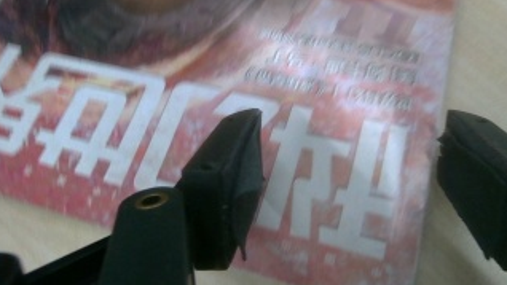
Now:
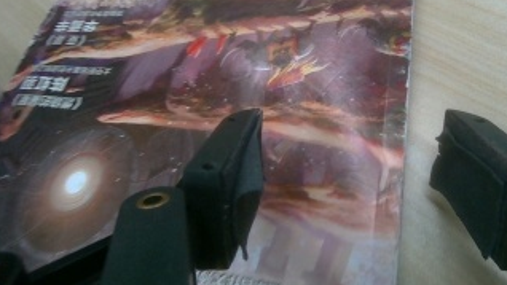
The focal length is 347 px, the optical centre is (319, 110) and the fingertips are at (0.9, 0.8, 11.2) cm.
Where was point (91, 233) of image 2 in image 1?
[181, 4]
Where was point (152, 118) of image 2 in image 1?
out of view
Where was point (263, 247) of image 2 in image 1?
[339, 19]
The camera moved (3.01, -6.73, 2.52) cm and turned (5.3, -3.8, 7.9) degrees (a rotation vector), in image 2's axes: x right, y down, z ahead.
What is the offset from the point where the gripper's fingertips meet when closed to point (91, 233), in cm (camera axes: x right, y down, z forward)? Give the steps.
Match in image 1: (181, 4)
Lens distortion: small
Corrected for the turn = (181, 4) rotated by (-5.3, 3.8, -7.9) degrees = (199, 58)
Disparity in y = 58 - 233 = -175 px
Pixels from centre = 58 - 110 = -52 px
Depth = (focal length × move down - pixels from centre × move ahead) / disparity = (347 × (-6.73) - (-52) × 2.52) / (-175) = (-2335.31 - (-131.04)) / (-175) = -2204.27 / (-175) = 12.6 cm
Right of the camera = (x - centre x) × depth / focal length = (91 - 319) × 12.6 / 347 = -8.3 cm
Down from the camera = (y - centre y) × depth / focal length = (233 - 110) × 12.6 / 347 = 4.5 cm
From the fingertips = (right, down, depth) - fingertips = (-8.3, 4.5, 12.6) - (0.9, 0.8, 11.2) = (-9.2, 3.7, 1.4) cm
Between the fingers? no
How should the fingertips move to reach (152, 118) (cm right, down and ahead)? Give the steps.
Match in image 1: out of view, so can't triangulate
Depth ≈ 14.0 cm
Right of the camera = (x - centre x) × depth / focal length = (152 - 319) × 14.0 / 347 = -6.7 cm
Down from the camera = (y - centre y) × depth / focal length = (118 - 110) × 14.0 / 347 = 0.3 cm
From the fingertips = (right, down, depth) - fingertips = (-6.7, 0.3, 14.0) - (0.9, 0.8, 11.2) = (-7.6, -0.5, 2.8) cm
Between the fingers? no
